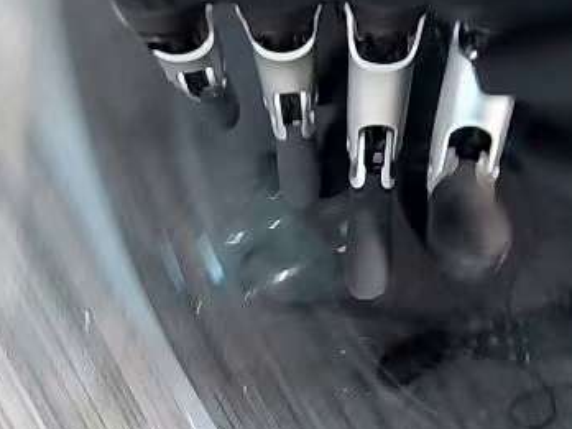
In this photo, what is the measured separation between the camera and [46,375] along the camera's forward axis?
1.706 ft

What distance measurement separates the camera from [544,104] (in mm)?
64

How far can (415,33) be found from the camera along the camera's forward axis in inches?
5.32

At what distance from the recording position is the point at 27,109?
0.557m

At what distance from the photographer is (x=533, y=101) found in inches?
2.57

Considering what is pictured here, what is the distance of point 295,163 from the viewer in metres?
0.183

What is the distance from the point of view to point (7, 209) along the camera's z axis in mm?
535

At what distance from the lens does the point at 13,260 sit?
0.529m

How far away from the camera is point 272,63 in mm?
126
